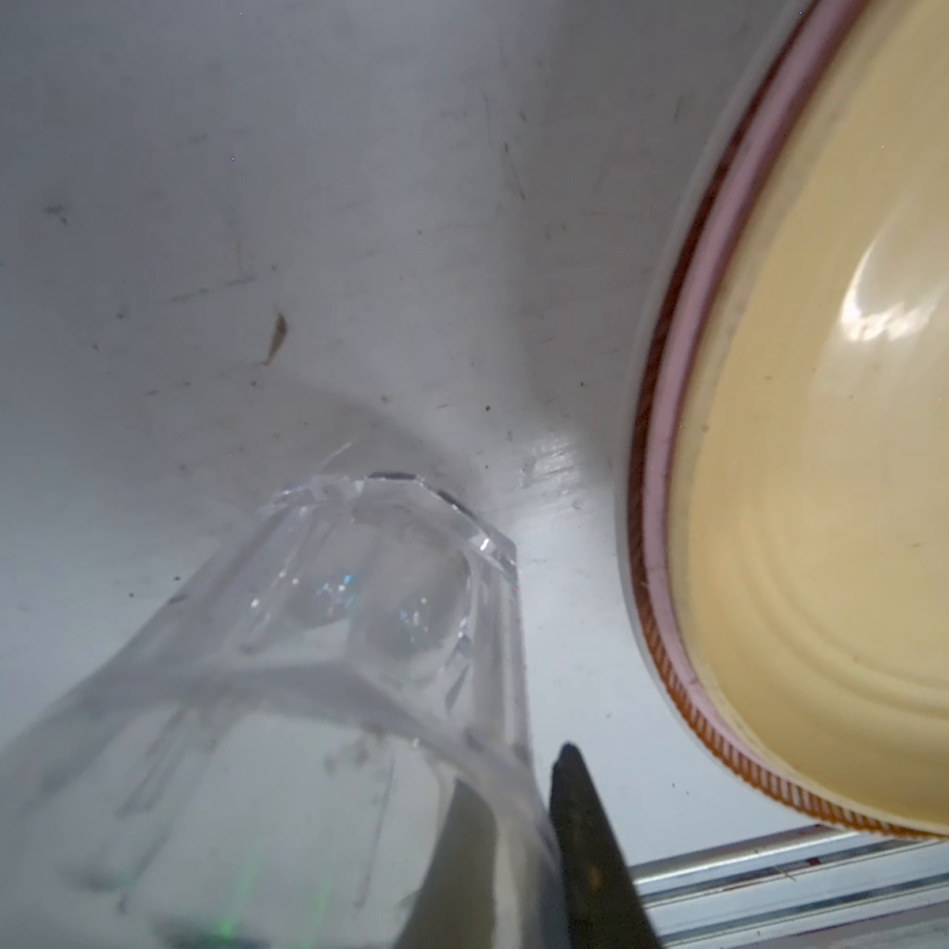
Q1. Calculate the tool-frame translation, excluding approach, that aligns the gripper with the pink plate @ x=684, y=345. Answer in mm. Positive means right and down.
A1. 22, -69

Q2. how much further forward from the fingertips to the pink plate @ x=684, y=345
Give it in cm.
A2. 0.6

